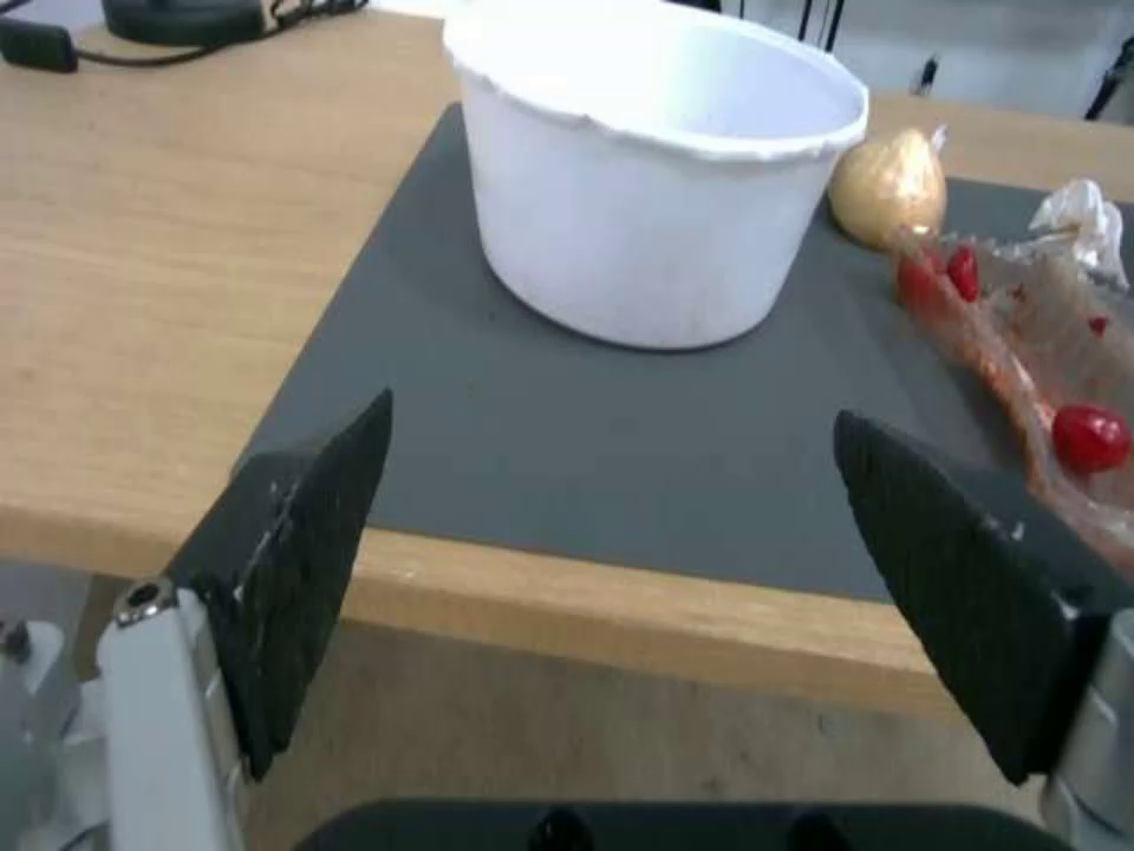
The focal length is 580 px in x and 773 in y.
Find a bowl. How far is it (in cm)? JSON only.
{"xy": [660, 202], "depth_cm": 25.2}
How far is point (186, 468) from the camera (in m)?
0.229
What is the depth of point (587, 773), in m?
0.904
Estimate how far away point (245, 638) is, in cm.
7.5
